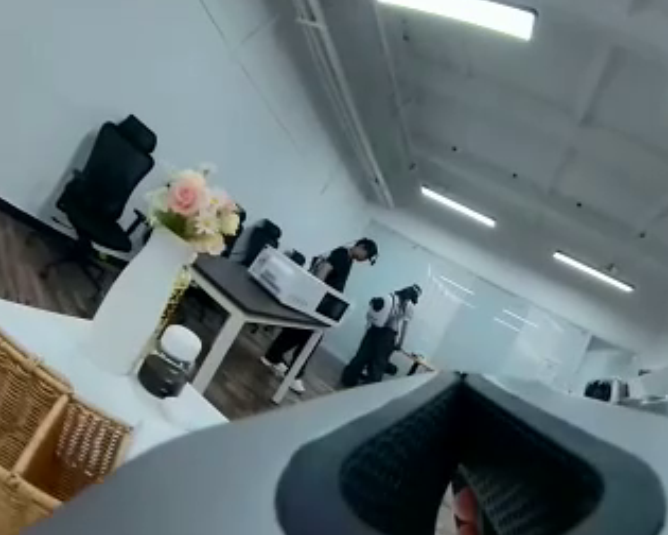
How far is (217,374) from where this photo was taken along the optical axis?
2403 mm

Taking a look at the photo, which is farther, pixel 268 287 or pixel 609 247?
pixel 609 247

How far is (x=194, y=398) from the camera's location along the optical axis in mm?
588

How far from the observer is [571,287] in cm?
428.0

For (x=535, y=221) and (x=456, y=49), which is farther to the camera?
(x=535, y=221)

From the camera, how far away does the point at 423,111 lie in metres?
4.167

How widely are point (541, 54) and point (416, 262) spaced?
12.276 feet

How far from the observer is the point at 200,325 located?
117.92 inches

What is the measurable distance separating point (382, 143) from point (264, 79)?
2.263 m

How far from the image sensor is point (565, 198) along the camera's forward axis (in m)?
3.624

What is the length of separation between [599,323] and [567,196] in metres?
2.293

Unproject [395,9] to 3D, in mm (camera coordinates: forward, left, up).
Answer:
(2818, -459, 2782)

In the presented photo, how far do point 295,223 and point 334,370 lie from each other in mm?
2019

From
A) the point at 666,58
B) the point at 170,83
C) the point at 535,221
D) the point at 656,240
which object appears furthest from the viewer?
the point at 535,221

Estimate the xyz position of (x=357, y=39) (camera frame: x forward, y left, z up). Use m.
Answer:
(3.185, -0.096, 2.570)

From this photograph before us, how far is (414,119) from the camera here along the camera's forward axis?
4.486 metres

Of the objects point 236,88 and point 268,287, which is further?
point 236,88

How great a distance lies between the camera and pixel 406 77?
3.744 m

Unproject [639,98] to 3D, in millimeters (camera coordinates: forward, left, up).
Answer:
(1677, -2566, 1478)

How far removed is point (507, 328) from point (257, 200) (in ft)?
13.180

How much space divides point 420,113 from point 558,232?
3059 mm

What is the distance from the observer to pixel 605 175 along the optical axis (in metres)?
2.724

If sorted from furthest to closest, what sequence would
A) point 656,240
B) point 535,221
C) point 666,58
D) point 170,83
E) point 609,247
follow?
1. point 535,221
2. point 609,247
3. point 656,240
4. point 170,83
5. point 666,58
